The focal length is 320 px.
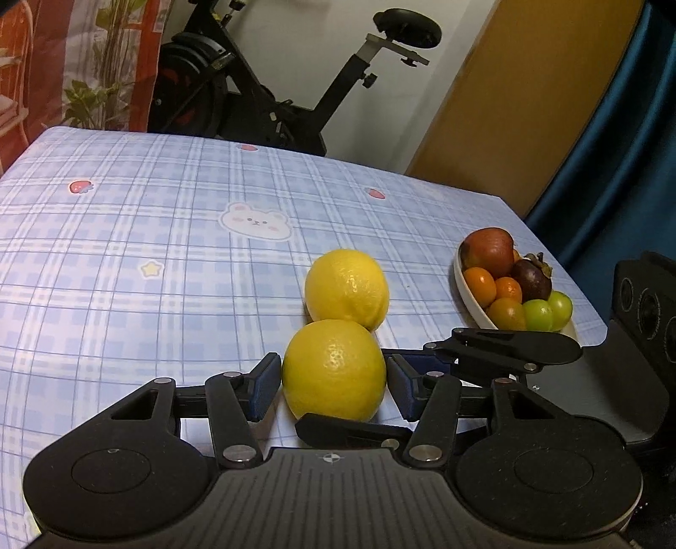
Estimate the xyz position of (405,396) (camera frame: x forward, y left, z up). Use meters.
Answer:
(0.107, -0.026, -0.040)

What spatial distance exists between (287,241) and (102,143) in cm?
28.0

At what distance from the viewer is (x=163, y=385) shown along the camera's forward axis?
8.6 cm

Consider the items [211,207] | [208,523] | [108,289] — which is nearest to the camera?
[208,523]

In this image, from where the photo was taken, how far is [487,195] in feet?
2.038

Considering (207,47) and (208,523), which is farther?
(207,47)

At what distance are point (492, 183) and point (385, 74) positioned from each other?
0.728 metres

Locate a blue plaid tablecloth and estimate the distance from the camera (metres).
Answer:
(126,236), 0.209 metres

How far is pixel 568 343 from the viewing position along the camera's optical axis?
0.455 feet

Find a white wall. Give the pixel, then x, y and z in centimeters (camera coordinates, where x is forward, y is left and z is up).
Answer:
(295, 42), at (97.6, 14.6, 95.9)

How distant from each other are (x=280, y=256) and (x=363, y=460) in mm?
208

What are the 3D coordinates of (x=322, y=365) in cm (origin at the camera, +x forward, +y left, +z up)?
(12.7, 0.4, -3.2)

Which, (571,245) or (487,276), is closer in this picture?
(487,276)

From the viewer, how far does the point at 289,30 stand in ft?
3.084

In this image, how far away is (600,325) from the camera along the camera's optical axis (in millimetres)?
416

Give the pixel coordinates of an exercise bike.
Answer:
(260, 89)

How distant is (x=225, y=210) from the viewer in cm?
27.0

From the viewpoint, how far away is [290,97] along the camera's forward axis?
44.64 inches

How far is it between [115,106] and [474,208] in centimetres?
100.2

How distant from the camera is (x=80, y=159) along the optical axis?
250mm
